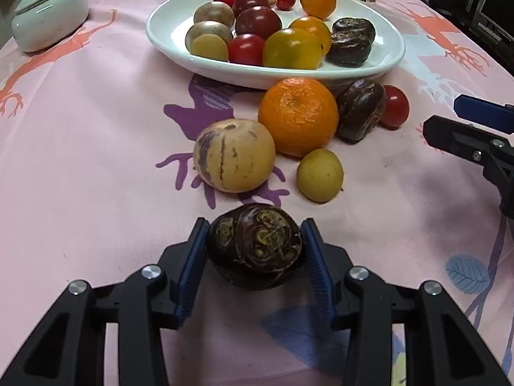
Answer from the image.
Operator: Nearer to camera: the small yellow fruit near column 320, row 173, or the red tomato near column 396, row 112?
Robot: Going with the small yellow fruit.
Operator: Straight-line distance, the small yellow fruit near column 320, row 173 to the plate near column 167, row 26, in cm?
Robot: Straight line: 21.1 cm.
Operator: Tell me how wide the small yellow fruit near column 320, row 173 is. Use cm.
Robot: Something like 2.6 cm.
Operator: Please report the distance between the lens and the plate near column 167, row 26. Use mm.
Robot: 225 mm or so.
